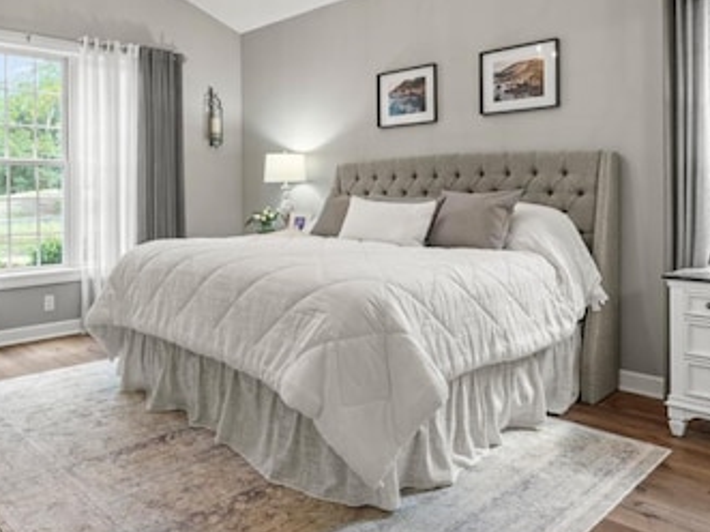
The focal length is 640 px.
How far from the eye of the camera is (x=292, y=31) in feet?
16.9

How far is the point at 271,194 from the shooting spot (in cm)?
554

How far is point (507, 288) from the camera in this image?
2808mm

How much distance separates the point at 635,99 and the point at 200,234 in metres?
3.49

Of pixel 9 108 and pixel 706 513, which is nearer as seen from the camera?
pixel 706 513

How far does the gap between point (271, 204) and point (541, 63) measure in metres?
2.61

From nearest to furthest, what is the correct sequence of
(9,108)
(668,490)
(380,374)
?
(380,374), (668,490), (9,108)

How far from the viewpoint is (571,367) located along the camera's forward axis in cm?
339

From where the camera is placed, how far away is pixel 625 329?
3.67 metres

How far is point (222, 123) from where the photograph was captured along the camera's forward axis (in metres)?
5.52

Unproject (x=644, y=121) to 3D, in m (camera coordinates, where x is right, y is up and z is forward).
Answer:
(1.48, 0.76, 3.47)

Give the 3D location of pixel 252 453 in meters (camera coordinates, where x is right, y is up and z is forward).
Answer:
(-0.42, -0.72, 2.60)

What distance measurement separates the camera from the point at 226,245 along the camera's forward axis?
317cm

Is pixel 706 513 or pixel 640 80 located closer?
pixel 706 513

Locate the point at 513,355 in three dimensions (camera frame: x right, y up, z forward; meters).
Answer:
(0.62, -0.34, 2.76)

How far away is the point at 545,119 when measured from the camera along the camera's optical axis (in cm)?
383

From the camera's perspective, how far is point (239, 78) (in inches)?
223

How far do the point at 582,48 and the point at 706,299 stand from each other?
1515 millimetres

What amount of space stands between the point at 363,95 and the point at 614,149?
1.86 meters

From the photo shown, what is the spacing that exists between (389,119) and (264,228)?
1453 mm

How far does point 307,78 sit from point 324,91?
0.22m

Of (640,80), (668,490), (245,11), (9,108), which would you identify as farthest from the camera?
(245,11)

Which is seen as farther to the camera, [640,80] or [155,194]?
[155,194]
